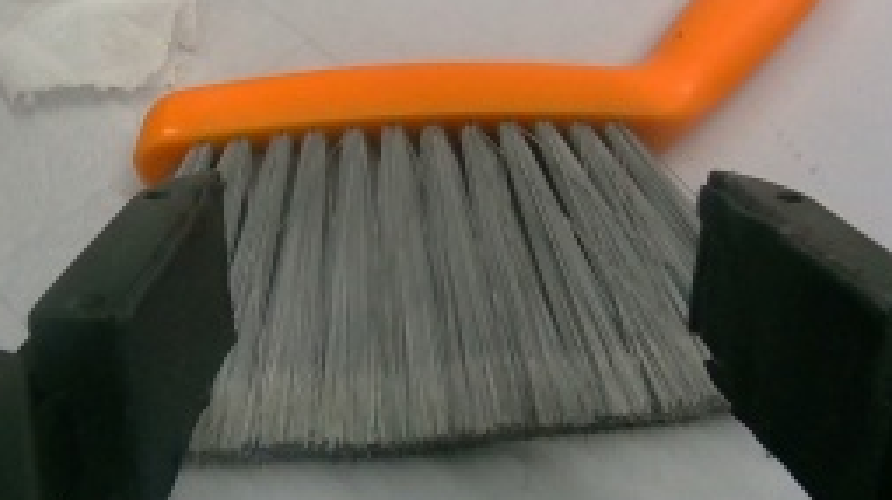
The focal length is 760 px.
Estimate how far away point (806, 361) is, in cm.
7.6
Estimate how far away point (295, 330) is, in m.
0.135
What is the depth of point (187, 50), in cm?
18.7
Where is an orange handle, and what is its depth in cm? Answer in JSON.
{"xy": [655, 96], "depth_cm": 16.4}
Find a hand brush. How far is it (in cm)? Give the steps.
Location: (463, 232)
Endpoints: (489, 63), (600, 427)
Apparent size = sqrt((600 - 489)^2 + (427 - 63)^2) = 381 px
Physical size ≈ 7.6 cm
Distance from the camera = focal length * physical size / apparent size = 760 * 7.6 / 381 = 15.2 cm
